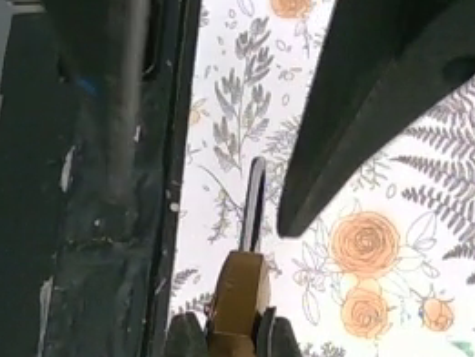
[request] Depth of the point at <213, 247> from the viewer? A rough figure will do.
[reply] About 429 mm from the camera.
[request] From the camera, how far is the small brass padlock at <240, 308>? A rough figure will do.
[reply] Estimated at 141 mm.
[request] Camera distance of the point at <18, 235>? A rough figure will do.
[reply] 456 mm.
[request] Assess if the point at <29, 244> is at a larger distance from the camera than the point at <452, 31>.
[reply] yes
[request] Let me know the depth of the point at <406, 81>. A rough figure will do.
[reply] Around 141 mm.
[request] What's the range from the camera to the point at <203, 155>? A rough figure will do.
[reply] 453 mm.
